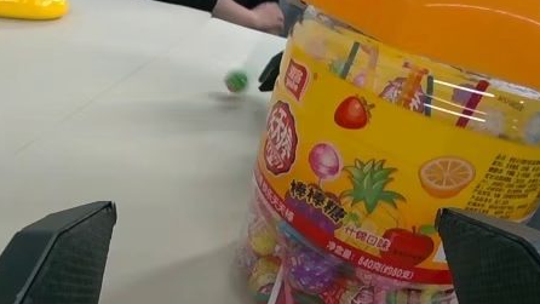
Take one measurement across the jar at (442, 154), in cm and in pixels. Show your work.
True size: about 12.4 cm
Edge pixels: (289, 36), (526, 219)
Apparent size = sqrt((526 - 289)^2 + (219 - 36)^2) = 299 px
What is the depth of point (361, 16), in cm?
16.2
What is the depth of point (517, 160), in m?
0.167
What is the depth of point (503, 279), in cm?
7.7
